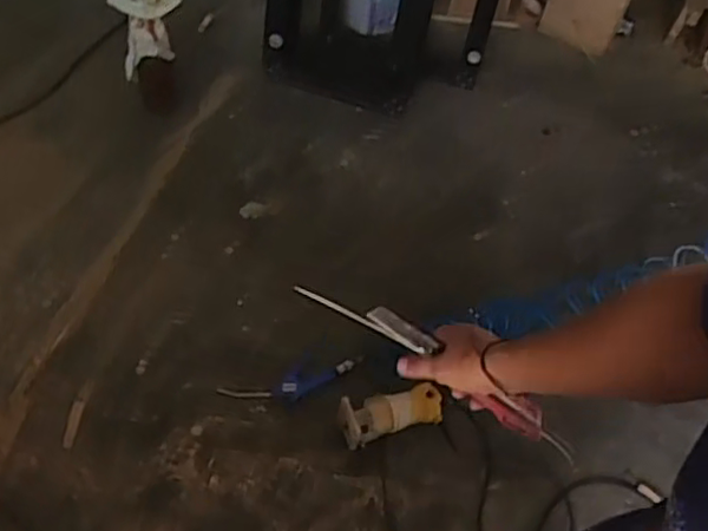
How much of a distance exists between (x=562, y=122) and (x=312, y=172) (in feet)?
2.354

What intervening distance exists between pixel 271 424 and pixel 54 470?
0.399 m

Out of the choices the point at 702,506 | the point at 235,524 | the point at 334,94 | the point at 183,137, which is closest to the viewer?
the point at 702,506

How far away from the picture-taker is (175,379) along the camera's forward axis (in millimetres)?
1446

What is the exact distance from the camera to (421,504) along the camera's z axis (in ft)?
4.397

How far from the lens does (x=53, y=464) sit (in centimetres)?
134.3

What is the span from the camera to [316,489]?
4.475 feet

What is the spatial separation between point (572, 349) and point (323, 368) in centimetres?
99.8

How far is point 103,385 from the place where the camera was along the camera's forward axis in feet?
4.656

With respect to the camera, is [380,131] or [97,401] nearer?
[97,401]

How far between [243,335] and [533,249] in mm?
730

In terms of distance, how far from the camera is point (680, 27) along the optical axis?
2201 mm

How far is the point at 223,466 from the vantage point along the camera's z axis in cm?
137.3

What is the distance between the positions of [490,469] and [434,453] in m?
0.109

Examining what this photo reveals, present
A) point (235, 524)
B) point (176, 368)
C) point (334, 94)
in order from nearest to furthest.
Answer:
point (235, 524)
point (176, 368)
point (334, 94)

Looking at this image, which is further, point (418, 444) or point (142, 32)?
point (142, 32)

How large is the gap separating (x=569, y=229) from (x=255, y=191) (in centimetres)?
76.8

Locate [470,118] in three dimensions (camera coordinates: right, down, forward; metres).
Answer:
(0.289, -0.364, 1.822)

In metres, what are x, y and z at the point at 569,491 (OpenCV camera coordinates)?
(0.416, 0.436, 1.402)

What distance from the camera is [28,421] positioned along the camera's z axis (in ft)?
4.663

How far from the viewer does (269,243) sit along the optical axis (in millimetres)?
1742

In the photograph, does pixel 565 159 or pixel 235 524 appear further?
pixel 565 159

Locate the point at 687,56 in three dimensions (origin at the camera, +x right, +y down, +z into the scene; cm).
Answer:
(101.4, -63.7, 221.7)
